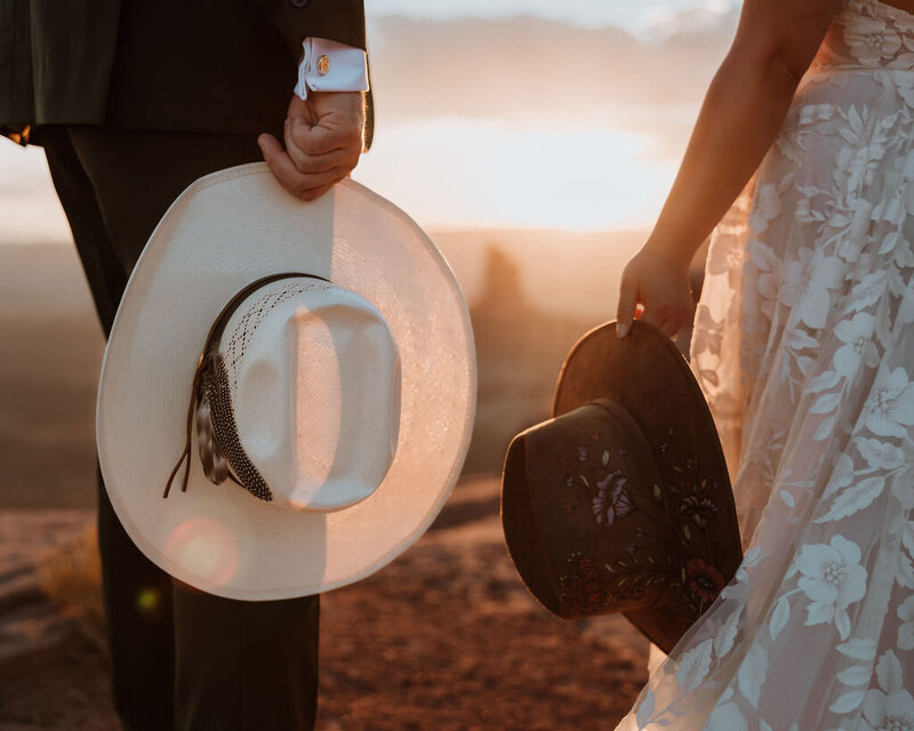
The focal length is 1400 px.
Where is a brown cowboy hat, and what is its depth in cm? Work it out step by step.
Location: (623, 490)
Edge pixels: (614, 323), (632, 623)
Size in pixels = √((632 − 614)² + (623 − 323)²) = 301 px
Actual size ≈ 29.3 cm
Depth = focal length × actual size ÷ size in pixels = 1400 × 29.3 ÷ 301 = 136.3 cm
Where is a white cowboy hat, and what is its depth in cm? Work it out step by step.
Location: (285, 386)
Edge pixels: (247, 599), (339, 184)
Size in pixels = √((339 − 247)² + (599 − 184)²) = 425 px
Actual size ≈ 40.2 cm
Depth = focal length × actual size ÷ size in pixels = 1400 × 40.2 ÷ 425 = 132.4 cm
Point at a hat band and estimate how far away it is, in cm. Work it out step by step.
Location: (222, 409)
Edge pixels: (210, 480), (247, 286)
Size in pixels = √((247 − 210)² + (480 − 286)²) = 197 px
Actual size ≈ 18.3 cm
Depth = focal length × actual size ÷ size in pixels = 1400 × 18.3 ÷ 197 = 130.1 cm
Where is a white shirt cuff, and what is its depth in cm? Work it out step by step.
Location: (330, 67)
Edge pixels: (298, 67), (367, 67)
Size in pixels = 367 − 298 = 69 px
Actual size ≈ 6.3 cm
Depth = focal length × actual size ÷ size in pixels = 1400 × 6.3 ÷ 69 = 127.8 cm
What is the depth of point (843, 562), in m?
1.198
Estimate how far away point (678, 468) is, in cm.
133.0
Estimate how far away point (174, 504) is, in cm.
132.5
